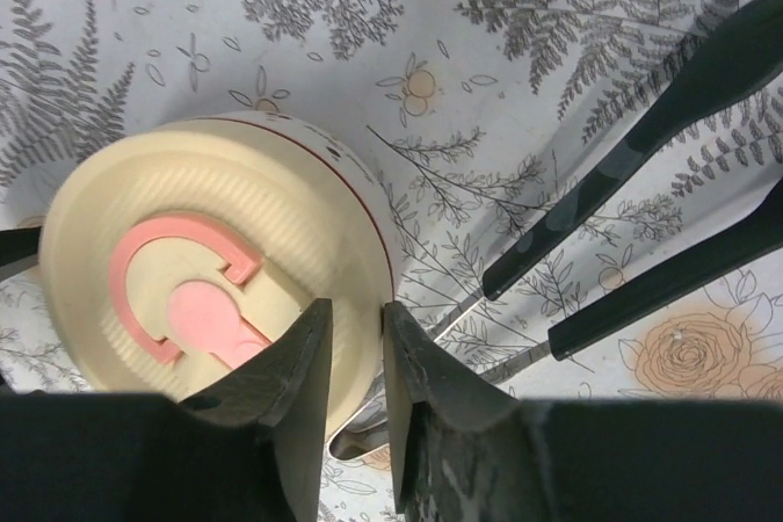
### Left of the end effector or right of it, where's the cream-lidded bowl at (218, 223)?
Left.

### Looking down the gripper's axis, how far ahead of the tips is the cream-lidded bowl at (218, 223) (cm)?
1.8 cm.

